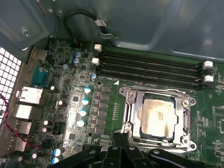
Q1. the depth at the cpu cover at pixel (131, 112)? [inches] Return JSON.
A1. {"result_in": 6.8}

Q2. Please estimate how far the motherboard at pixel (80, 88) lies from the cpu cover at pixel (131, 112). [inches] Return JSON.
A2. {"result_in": 2.8}

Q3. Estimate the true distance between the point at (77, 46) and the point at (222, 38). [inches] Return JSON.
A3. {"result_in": 7.0}

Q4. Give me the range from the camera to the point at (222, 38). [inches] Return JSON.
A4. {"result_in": 6.1}

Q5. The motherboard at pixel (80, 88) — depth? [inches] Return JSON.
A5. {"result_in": 7.2}

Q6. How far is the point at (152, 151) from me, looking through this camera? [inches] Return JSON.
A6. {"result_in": 4.4}

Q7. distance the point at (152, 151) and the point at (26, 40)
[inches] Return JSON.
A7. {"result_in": 6.0}

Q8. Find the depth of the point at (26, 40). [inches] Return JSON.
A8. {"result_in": 5.3}

